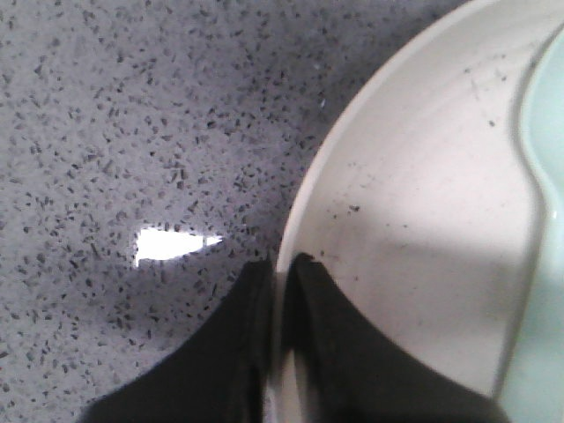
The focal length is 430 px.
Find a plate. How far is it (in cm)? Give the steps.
Position in the image: (418, 207)
Opposite edges: (326, 139), (541, 203)
Size in pixels = √((541 - 326)² + (203 - 139)²) = 224 px
Actual size ≈ 7.3 cm
Distance = focal length · actual size / size in pixels = 430 · 7.3 / 224 = 14.0 cm
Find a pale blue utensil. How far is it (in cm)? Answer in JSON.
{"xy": [531, 397], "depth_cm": 14.3}
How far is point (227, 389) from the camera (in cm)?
6.2
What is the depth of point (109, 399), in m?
0.061
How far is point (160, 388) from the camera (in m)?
0.063
